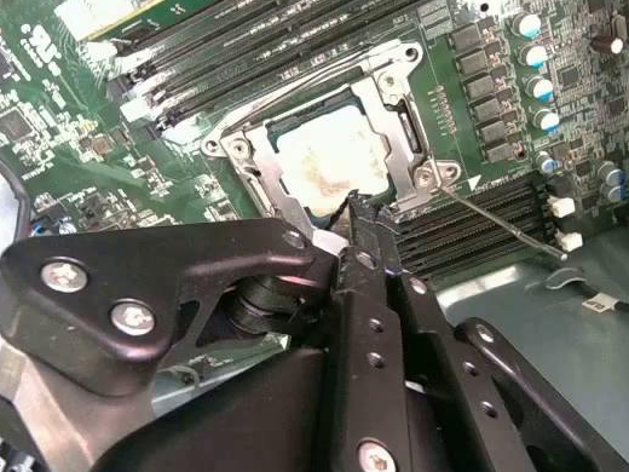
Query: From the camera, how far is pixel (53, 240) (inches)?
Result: 3.0
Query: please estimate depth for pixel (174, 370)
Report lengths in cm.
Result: 28.5
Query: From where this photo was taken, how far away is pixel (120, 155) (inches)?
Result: 8.7
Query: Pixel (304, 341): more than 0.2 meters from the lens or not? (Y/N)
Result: N
